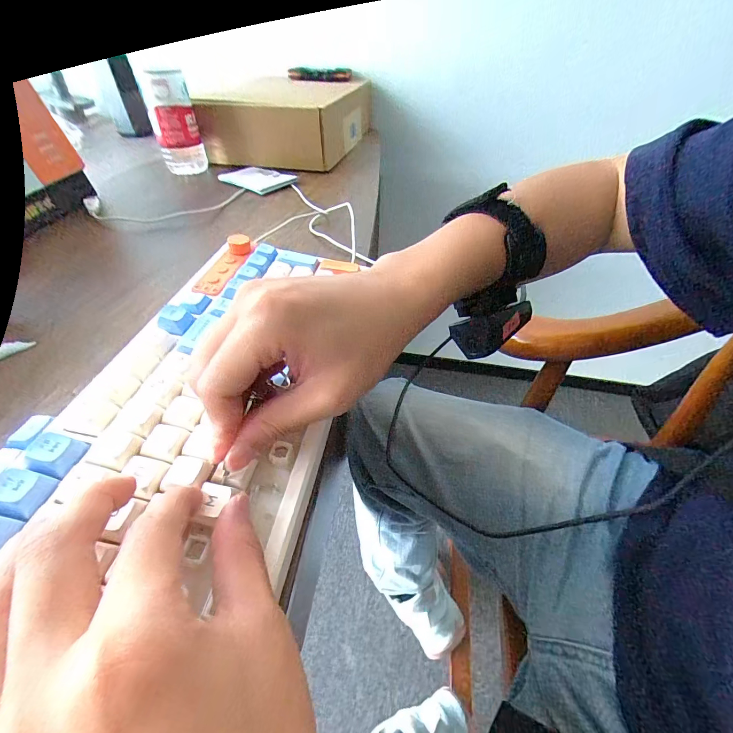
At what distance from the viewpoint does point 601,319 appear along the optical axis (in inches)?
14.94

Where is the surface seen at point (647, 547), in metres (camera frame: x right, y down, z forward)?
(0.221, 0.143, 0.276)

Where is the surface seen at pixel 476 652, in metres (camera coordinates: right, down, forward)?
(0.225, 0.583, 0.717)

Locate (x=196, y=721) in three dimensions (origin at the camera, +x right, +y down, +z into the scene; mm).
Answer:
(-39, 80, 80)

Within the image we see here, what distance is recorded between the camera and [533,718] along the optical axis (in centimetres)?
27.7

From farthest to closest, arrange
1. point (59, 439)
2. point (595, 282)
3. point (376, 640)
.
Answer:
point (376, 640), point (595, 282), point (59, 439)

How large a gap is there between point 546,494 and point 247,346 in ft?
1.084

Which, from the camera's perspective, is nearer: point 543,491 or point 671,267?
point 671,267

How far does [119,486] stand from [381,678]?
0.790m

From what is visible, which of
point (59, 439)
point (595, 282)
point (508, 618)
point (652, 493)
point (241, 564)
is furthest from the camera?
point (595, 282)

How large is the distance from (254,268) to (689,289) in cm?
32.5

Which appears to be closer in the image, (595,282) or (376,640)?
(595,282)

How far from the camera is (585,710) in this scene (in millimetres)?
246

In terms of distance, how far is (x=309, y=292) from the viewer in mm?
152

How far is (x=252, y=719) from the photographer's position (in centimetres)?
8.9

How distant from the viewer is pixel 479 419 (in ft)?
1.370

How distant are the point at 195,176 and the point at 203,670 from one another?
2.168 ft

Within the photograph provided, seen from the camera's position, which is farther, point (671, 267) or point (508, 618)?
point (508, 618)

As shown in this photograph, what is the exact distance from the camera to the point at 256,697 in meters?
0.094

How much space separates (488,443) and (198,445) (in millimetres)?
313

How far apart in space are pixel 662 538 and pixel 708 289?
0.191 m

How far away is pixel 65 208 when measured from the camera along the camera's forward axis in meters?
0.441

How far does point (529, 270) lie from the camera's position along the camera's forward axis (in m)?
0.240
